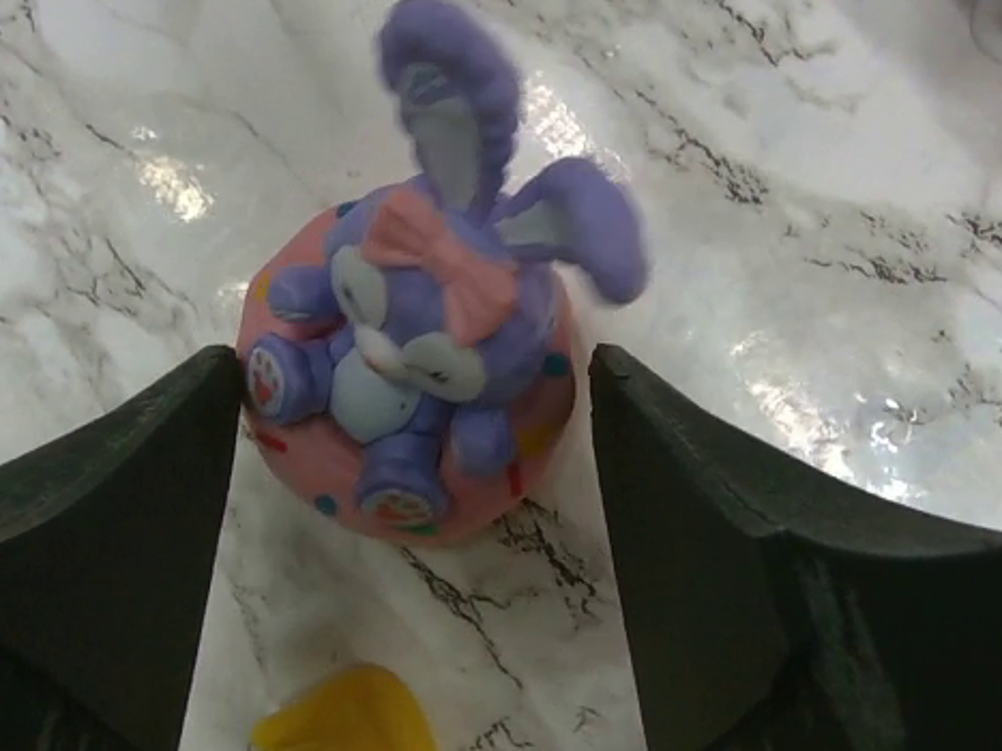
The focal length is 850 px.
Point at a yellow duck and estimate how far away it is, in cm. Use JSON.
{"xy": [363, 719], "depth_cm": 15.1}
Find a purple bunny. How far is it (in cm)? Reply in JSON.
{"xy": [434, 286], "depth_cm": 11.7}
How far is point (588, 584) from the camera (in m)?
0.16
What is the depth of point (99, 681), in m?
0.09
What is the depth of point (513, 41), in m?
0.17
